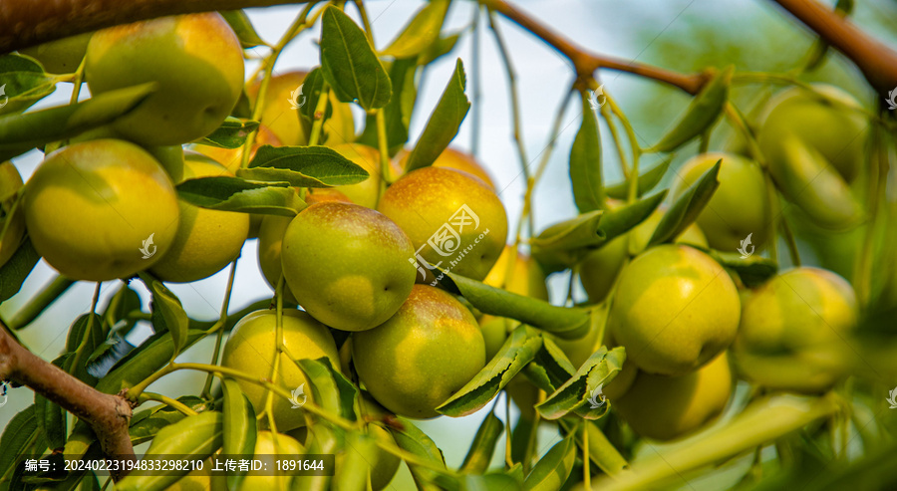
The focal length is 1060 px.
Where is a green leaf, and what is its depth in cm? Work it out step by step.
Location: (519, 307)
Edges: (440, 281), (587, 329)
Size in the image = √((587 - 440)² + (329 - 281)²) = 155 px
True size ≈ 4.1 cm
Distance from the camera = focal length · true size / size in the image = 1060 · 4.1 / 155 = 28.0 cm
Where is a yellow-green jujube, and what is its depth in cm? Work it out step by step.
Location: (175, 70)
Edges: (86, 68), (241, 80)
Size in the image = √((241 - 86)² + (80 - 68)²) = 155 px
True size ≈ 3.5 cm
Distance from the camera = focal length · true size / size in the image = 1060 · 3.5 / 155 = 23.9 cm
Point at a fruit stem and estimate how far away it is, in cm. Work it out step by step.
Location: (220, 331)
Edges: (206, 397), (237, 256)
Size in the image = √((237 - 206)² + (397 - 256)²) = 144 px
True size ≈ 3.6 cm
Distance from the camera = focal length · true size / size in the image = 1060 · 3.6 / 144 = 26.5 cm
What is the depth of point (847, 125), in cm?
33.7
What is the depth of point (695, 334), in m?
0.282
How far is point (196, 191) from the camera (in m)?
0.244
